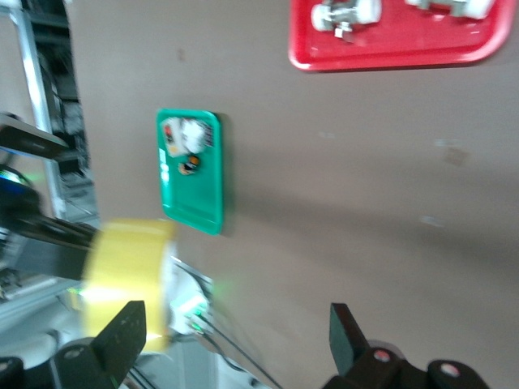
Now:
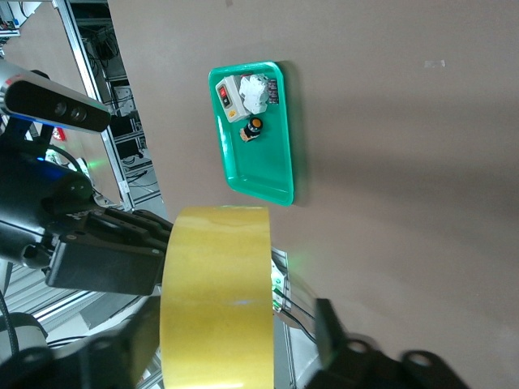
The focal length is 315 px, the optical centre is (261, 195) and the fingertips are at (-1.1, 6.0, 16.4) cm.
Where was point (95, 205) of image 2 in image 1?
[44, 216]
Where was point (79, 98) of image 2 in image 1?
[41, 135]
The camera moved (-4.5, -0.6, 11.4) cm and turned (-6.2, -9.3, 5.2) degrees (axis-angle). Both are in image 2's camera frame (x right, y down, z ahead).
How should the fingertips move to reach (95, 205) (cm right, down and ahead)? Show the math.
Match in image 1: (44, 216)
Lens distortion: small, but the parallax is too slight for a reliable depth
Estimated depth: about 24.1 cm
Right of the camera = (x - centre x) * depth / focal length = (95 - 261) * 24.1 / 315 = -12.7 cm
Down from the camera = (y - centre y) * depth / focal length = (205 - 195) * 24.1 / 315 = 0.8 cm
From the fingertips = (right, down, depth) - fingertips = (-12.7, 0.8, 24.1) - (-1.1, 6.0, 16.4) = (-11.6, -5.2, 7.7) cm
Is that point where the fingertips would close? no
